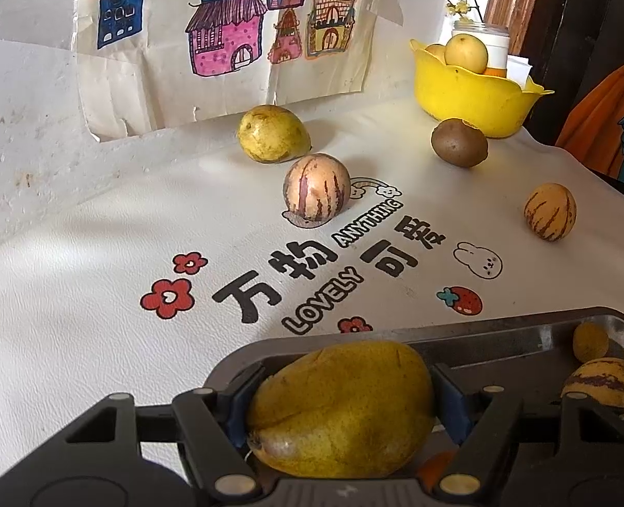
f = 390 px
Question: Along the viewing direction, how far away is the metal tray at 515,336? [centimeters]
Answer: The metal tray at 515,336 sits about 20 centimeters away.

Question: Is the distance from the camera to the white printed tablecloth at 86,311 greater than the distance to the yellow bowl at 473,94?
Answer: no

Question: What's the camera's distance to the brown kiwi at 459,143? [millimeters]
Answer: Roughly 374 millimeters from the viewpoint.

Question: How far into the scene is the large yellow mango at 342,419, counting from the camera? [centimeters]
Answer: I'd estimate 11 centimeters.

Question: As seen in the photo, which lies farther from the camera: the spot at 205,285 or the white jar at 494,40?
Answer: I'd go with the white jar at 494,40.

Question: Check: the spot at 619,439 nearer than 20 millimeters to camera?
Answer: no

